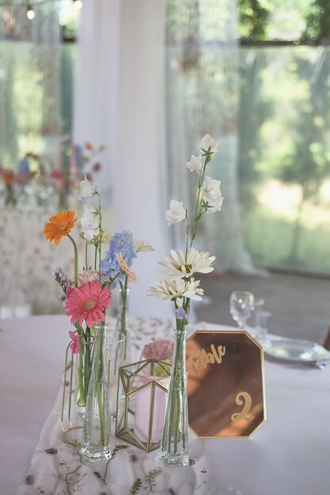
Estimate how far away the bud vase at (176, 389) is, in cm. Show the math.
Opposite edges: (175, 330), (178, 465)
True span ≈ 24.7 cm
Apparent span = √((178 − 175)² + (465 − 330)²) = 135 px
Focal length ≈ 640 px
Depth = focal length × true span ÷ apparent span = 640 × 24.7 ÷ 135 = 117.1 cm
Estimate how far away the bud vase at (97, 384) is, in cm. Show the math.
Opposite edges: (94, 327), (98, 461)
True span ≈ 24.6 cm
Apparent span = √((98 − 94)² + (461 − 327)²) = 134 px
Depth = focal length × true span ÷ apparent span = 640 × 24.6 ÷ 134 = 117.5 cm
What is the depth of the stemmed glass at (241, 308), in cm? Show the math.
Opposite edges: (244, 291), (241, 329)
True span ≈ 10.6 cm
Apparent span = √((244 − 241)² + (329 − 291)²) = 38 px
Depth = focal length × true span ÷ apparent span = 640 × 10.6 ÷ 38 = 178.5 cm
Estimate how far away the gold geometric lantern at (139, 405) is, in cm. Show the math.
Opposite edges: (154, 359), (141, 449)
True span ≈ 17.8 cm
Apparent span = √((154 − 141)² + (449 − 359)²) = 91 px
Depth = focal length × true span ÷ apparent span = 640 × 17.8 ÷ 91 = 125.2 cm
